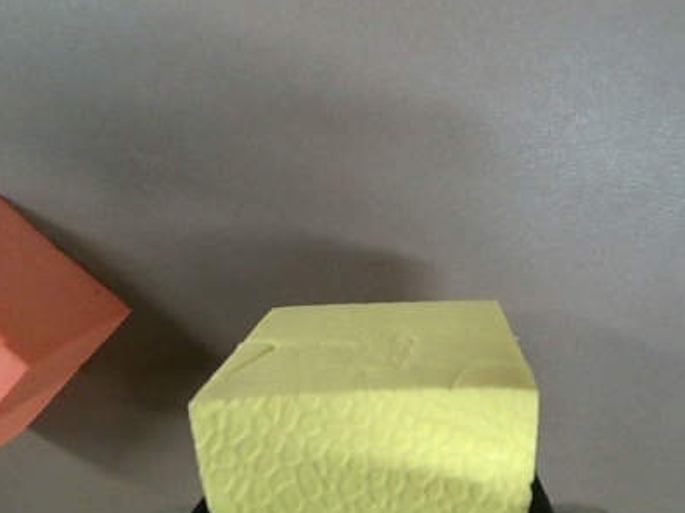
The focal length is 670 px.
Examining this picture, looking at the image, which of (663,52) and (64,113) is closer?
(663,52)

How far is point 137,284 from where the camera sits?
23.6 cm

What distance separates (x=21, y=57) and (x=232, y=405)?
0.162m

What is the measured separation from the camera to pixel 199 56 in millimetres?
218

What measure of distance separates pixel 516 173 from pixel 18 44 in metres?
0.166

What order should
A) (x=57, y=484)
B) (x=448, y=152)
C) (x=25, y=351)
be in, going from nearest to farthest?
(x=25, y=351) → (x=448, y=152) → (x=57, y=484)

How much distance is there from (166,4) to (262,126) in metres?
0.049

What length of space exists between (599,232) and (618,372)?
1.92 inches

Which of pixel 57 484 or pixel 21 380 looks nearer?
pixel 21 380

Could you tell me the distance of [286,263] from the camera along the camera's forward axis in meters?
0.227

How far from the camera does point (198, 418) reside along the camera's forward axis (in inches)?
4.87

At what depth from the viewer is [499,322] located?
153mm

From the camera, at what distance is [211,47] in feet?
0.712

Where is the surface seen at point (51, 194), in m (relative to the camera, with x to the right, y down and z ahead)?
(-0.096, -0.021, 0.234)

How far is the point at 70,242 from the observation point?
23.6 centimetres

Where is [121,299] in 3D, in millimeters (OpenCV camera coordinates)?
(-73, 14, 238)

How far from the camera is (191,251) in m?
0.231

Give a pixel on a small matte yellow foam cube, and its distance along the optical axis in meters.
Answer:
(372, 453), 0.123 meters
